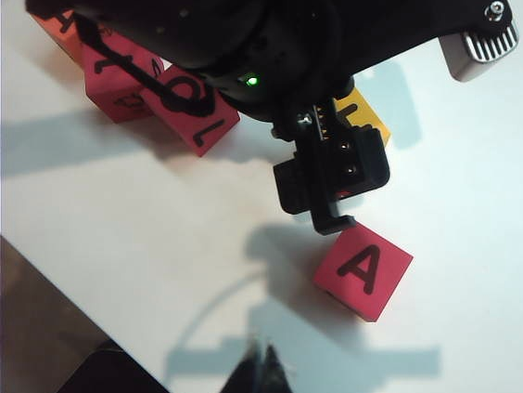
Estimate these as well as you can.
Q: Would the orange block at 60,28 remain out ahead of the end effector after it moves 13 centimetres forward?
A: Yes.
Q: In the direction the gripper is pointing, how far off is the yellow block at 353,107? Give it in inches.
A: 9.6 inches.
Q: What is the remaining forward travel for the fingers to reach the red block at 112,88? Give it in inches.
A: 10.1 inches.
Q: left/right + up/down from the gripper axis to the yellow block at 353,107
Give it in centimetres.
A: Right 4.3 centimetres, then down 3.2 centimetres.
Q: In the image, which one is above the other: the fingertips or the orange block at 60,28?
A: The orange block at 60,28.
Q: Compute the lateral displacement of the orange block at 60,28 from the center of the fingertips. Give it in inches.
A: Left 7.8 inches.
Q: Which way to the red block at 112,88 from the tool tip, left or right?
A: Left.
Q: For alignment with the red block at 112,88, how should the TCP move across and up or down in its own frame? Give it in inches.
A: Left 5.6 inches, then down 0.9 inches.
